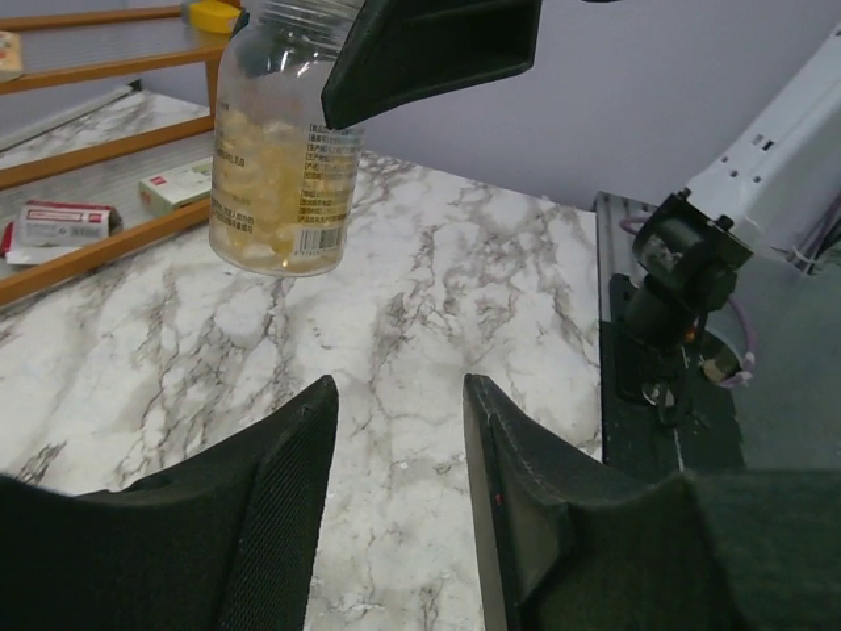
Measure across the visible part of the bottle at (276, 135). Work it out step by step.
Physical size ~ 4.7 cm
Opposite edges: (216, 132), (361, 140)
Apparent size = sqrt((361 - 216)**2 + (140 - 132)**2) = 145 px
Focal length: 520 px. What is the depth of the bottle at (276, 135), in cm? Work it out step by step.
Distance from the camera = focal length * physical size / apparent size = 520 * 4.7 / 145 = 16.9 cm
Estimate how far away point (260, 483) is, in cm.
7.8
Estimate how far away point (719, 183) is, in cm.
42.0
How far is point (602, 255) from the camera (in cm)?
64.6
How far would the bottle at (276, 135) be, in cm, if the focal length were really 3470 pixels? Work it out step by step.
Distance from the camera = focal length * physical size / apparent size = 3470 * 4.7 / 145 = 112.5 cm
